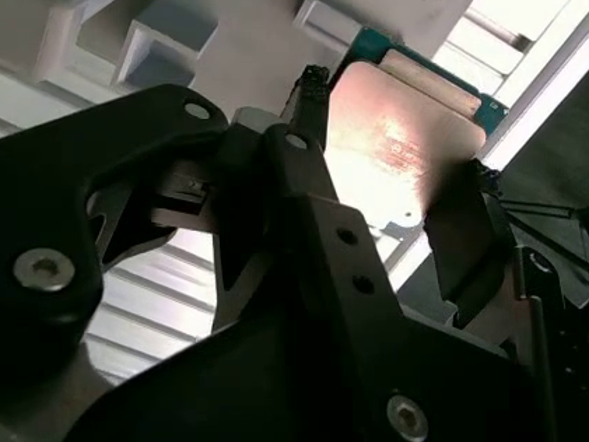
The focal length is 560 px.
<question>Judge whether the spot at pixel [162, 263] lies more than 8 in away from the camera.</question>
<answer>Yes</answer>
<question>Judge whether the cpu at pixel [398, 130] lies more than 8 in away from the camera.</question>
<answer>No</answer>
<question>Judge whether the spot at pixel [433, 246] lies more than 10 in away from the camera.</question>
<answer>No</answer>
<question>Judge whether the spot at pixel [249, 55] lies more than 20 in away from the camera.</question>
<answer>No</answer>
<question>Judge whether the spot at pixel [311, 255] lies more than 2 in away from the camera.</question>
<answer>Yes</answer>
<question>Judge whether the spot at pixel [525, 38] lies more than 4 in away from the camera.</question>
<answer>Yes</answer>
